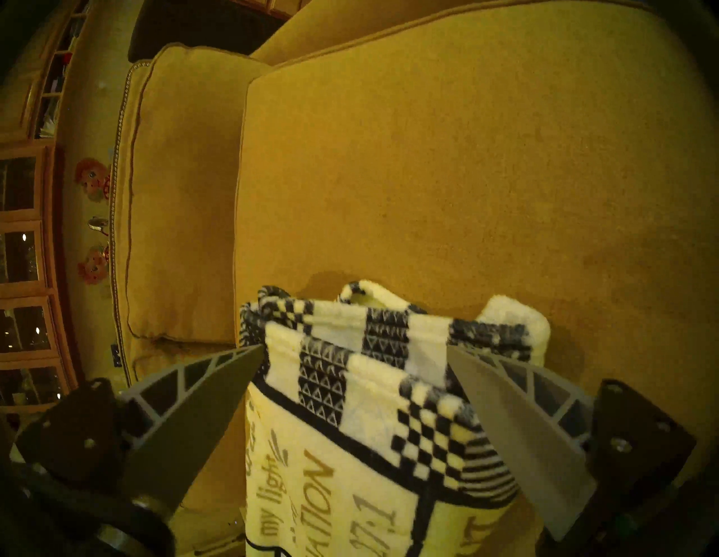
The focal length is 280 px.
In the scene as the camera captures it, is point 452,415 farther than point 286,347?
No

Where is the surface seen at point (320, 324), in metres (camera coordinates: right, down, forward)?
(-0.029, 0.042, 0.232)

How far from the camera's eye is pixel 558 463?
52mm

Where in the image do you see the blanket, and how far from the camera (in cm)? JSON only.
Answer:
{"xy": [350, 389], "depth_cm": 19.1}

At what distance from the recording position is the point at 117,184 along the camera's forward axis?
603mm

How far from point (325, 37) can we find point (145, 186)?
16.76 inches

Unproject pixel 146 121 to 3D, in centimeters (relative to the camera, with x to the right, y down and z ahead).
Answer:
(-39.6, -29.5, 44.6)

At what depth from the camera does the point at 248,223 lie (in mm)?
435

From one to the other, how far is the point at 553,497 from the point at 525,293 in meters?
0.134

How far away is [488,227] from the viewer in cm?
17.7

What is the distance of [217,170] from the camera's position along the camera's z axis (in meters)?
0.481

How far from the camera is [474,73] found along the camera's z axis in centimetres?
17.9

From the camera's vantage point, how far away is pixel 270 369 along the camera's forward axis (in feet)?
0.806

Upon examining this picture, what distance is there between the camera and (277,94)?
361 millimetres

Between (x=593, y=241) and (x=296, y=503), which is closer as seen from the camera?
(x=593, y=241)

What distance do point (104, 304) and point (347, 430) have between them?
91.42 inches

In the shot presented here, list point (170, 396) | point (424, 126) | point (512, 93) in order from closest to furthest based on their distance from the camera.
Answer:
point (170, 396) → point (512, 93) → point (424, 126)

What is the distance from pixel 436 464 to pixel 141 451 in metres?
0.155
